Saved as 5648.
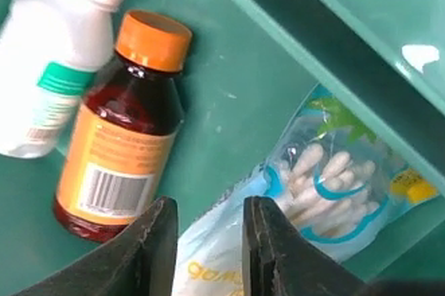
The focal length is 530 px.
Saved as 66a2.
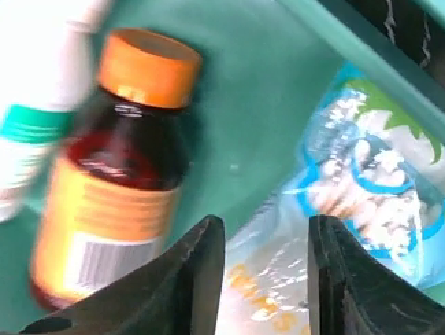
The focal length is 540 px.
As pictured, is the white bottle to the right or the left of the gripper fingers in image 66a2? left
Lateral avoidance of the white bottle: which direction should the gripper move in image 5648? right
